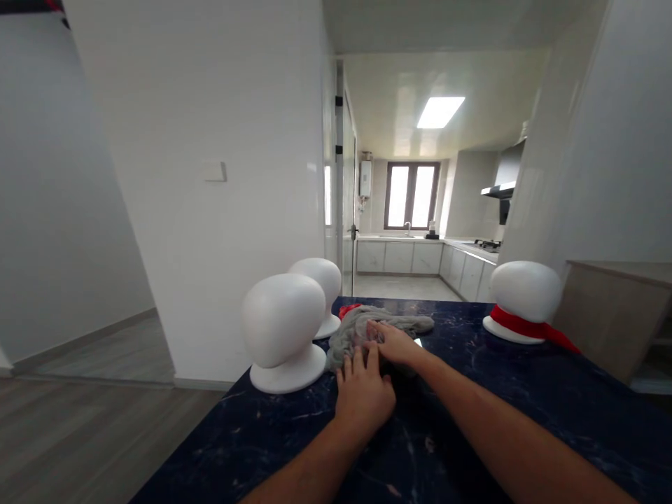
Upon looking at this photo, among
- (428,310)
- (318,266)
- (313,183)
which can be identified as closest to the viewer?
(318,266)

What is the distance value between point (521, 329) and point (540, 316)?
3.66 inches

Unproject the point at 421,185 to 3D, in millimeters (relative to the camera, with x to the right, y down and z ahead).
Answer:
(1421, -1462, 3579)

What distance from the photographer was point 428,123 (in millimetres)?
1939

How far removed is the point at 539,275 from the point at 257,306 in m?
0.682

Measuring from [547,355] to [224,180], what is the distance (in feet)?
4.150

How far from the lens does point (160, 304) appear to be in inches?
48.08

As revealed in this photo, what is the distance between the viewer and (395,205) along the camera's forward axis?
3792 mm

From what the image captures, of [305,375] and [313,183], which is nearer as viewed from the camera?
[305,375]

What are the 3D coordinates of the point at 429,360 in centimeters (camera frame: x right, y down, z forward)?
(17.3, 26.7, 38.2)

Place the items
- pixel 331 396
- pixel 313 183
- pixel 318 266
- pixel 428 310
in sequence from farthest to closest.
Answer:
pixel 313 183, pixel 428 310, pixel 318 266, pixel 331 396

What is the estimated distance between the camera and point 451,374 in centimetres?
33.3

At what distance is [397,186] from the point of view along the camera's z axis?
12.078 ft

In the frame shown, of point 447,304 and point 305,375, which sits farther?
point 447,304

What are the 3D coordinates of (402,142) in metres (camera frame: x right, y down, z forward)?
(1.002, -2.162, 3.290)

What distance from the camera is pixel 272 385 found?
443 mm

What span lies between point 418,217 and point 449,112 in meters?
2.186

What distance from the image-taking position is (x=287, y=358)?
41.1 cm

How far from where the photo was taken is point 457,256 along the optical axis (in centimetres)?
281.9

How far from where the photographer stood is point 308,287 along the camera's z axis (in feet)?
1.514

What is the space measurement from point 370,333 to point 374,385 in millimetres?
181

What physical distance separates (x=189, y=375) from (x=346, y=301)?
1094 millimetres
